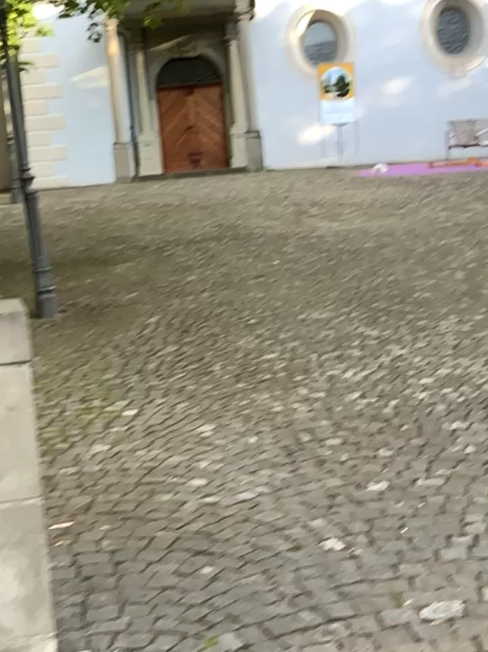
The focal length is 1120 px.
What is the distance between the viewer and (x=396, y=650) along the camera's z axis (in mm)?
2710

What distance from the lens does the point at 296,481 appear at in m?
4.10

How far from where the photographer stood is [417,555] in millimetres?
3298

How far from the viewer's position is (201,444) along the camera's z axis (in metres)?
4.69

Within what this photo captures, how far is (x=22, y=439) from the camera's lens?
2560mm

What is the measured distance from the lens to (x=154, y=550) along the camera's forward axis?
11.7 feet

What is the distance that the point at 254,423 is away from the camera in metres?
4.94
